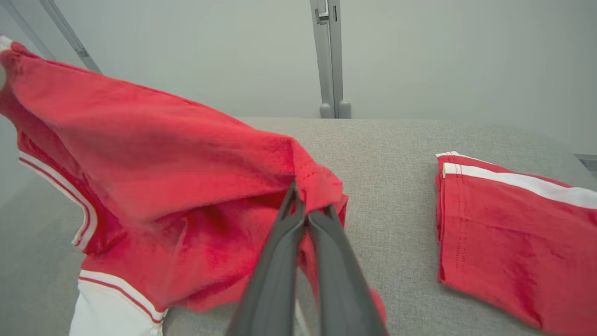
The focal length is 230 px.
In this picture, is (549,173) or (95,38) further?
(95,38)

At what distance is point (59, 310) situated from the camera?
26.4 centimetres

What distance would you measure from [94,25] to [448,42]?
1074mm

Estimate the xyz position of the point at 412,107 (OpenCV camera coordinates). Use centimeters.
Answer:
(32.8, -16.8, 65.5)

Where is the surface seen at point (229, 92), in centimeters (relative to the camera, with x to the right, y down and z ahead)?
(-23.6, -25.5, 79.0)

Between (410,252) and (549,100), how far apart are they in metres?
0.635

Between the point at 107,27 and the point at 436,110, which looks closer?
the point at 436,110

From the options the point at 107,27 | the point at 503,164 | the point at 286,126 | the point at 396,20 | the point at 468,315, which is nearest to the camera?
the point at 468,315

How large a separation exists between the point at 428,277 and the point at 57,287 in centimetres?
45.0

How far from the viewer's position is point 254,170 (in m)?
0.124

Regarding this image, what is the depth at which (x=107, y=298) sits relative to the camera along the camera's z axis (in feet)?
0.828

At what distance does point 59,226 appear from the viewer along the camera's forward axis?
0.357m

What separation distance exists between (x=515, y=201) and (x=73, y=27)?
124.7 centimetres

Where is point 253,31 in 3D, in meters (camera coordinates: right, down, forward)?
(-0.122, -0.370, 0.628)

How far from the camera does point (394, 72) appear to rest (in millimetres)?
604

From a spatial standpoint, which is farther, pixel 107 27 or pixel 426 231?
pixel 107 27

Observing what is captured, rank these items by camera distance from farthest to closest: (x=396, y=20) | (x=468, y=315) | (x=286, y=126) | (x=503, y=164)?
(x=396, y=20), (x=286, y=126), (x=503, y=164), (x=468, y=315)

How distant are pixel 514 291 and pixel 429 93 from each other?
22.24 inches

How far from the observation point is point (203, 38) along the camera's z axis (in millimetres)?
679

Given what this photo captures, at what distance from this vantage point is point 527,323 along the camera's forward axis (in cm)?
16.2

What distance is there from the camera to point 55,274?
0.981 ft

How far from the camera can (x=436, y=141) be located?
0.338 meters

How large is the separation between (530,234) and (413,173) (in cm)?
13.4
